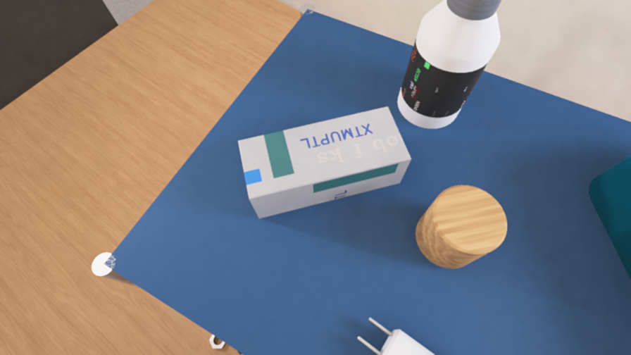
Query: Is the box at (323,161) nearer the camera than pixel (27,37), or is it the reverse? Tell me briefly.
Result: The box at (323,161) sits closer.
Query: Please determine whether pixel (188,139) is closer to the camera than the cylinder at (460,227). (Y/N)
Result: N
Query: What's the spatial distance between the box at (323,161) and the cylinder at (460,227)? Tell me briefly.
Result: Around 0.092 m.
Query: How far does pixel (219,348) lie from the point of view of this shot? Tell me briefly.
Result: That's 0.562 m.
Query: In this picture, how far from the camera is pixel (511,158)? Tell me briefly.
Result: Roughly 0.265 m.
Query: Need to know the nearer one: pixel (217,299) or pixel (470,164). Tell me briefly.
Result: Pixel (217,299).
Query: distance from camera to pixel (488,338)? Tell me briefly.
Result: I'd estimate 0.210 m.
Query: Distance, pixel (511,158) to pixel (217,299)? Tell me briefly.
Result: approx 0.242 m
